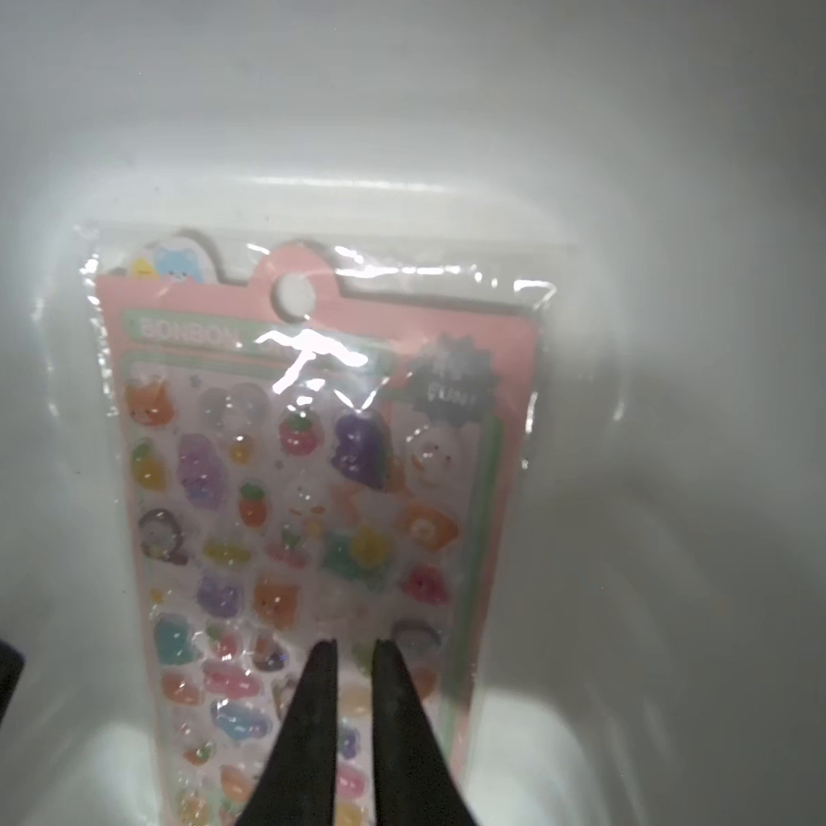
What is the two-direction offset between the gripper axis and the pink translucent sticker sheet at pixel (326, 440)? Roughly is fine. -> Left by 1 centimetre, then up by 4 centimetres
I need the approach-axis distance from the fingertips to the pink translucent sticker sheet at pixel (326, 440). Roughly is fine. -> Roughly 2 centimetres
